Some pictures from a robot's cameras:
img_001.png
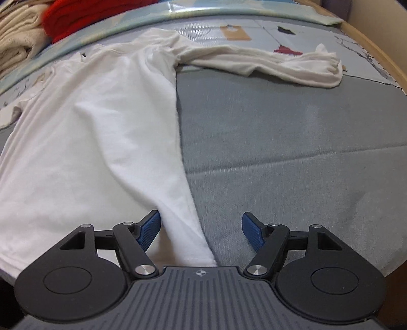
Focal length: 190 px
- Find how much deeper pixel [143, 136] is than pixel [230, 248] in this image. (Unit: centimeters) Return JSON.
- {"estimate_cm": 6.0}
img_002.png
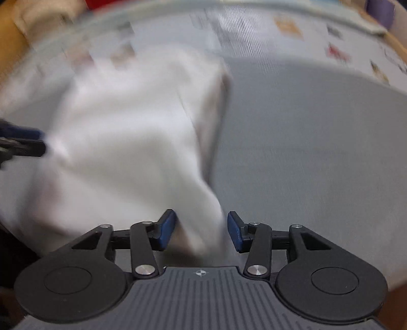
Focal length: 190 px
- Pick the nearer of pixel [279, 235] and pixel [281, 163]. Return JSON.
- {"estimate": "pixel [279, 235]"}
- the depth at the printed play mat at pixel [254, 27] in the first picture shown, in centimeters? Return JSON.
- {"estimate_cm": 37.9}
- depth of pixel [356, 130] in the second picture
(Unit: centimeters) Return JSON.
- {"estimate_cm": 21.2}
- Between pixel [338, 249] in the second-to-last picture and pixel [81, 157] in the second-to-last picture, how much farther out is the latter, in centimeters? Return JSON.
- {"estimate_cm": 15.8}
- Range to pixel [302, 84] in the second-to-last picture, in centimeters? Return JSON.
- {"estimate_cm": 26.3}
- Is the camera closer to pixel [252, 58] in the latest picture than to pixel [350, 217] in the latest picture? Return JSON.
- {"estimate": false}
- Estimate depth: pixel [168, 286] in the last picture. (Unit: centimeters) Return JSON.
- {"estimate_cm": 5.0}
